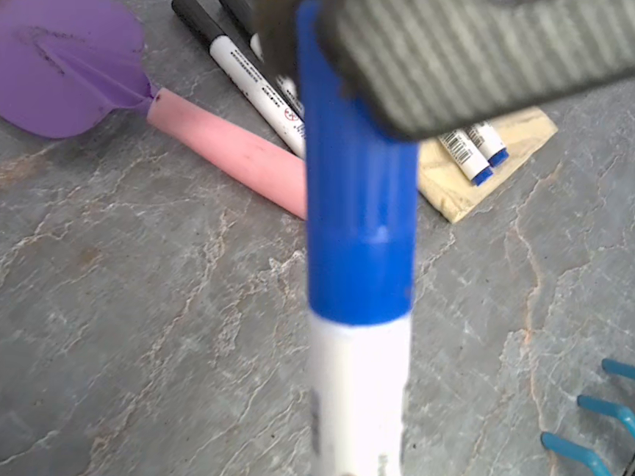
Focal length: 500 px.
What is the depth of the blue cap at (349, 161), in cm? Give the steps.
Physical size ≈ 1.2 cm
Opposite edges: (306, 163), (417, 158)
Apparent size = √((417 − 306)² + (163 − 158)²) = 111 px
Depth = focal length × physical size ÷ apparent size = 500 × 1.2 ÷ 111 = 5.4 cm
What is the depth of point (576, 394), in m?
0.280
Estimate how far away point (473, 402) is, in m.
0.256
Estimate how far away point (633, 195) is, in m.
0.371
